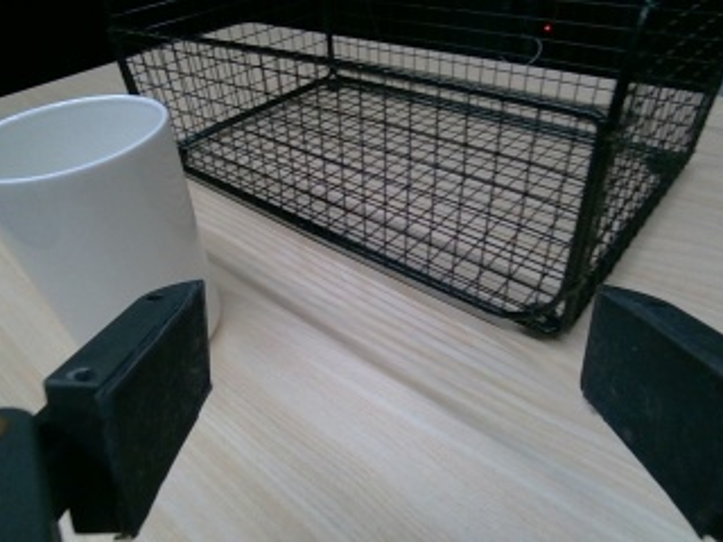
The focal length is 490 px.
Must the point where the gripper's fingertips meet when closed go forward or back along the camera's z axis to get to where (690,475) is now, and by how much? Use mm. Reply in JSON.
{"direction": "back", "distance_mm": 40}

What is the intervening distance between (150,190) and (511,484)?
0.162 meters

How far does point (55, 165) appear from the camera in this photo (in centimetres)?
20.1

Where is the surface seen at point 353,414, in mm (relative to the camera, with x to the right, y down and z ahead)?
(-3, 58, 197)

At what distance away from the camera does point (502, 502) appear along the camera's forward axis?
16.7 cm

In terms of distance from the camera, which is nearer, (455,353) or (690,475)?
(690,475)

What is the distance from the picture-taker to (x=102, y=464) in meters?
0.061

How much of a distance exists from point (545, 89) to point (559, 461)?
372mm

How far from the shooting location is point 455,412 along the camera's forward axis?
0.641 feet

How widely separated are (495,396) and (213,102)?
39.4 centimetres

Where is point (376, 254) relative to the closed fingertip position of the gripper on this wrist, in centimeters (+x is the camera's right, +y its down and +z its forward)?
(0.2, -1.5, 15.0)

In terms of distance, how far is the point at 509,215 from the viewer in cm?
29.5

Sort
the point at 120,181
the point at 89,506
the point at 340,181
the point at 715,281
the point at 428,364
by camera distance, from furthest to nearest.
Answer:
the point at 340,181
the point at 715,281
the point at 428,364
the point at 120,181
the point at 89,506

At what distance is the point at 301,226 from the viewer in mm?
290

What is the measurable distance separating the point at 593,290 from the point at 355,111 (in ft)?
0.891

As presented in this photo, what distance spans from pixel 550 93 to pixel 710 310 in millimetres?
274

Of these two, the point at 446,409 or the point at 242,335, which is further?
the point at 242,335

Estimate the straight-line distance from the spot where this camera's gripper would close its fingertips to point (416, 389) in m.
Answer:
0.103

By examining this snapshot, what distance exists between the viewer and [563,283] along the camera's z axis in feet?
0.638

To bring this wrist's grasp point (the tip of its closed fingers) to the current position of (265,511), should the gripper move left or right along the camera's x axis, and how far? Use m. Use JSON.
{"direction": "left", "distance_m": 0.039}

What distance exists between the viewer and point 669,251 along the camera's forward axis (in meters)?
0.265

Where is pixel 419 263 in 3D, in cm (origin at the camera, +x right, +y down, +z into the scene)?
(3.1, -0.4, 26.6)

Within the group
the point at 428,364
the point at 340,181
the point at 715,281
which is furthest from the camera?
the point at 340,181

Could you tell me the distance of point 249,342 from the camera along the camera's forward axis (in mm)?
229

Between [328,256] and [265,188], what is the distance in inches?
3.50

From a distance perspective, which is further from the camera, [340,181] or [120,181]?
[340,181]

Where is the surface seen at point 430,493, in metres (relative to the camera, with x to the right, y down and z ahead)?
(0.024, 0.077, 0.171)
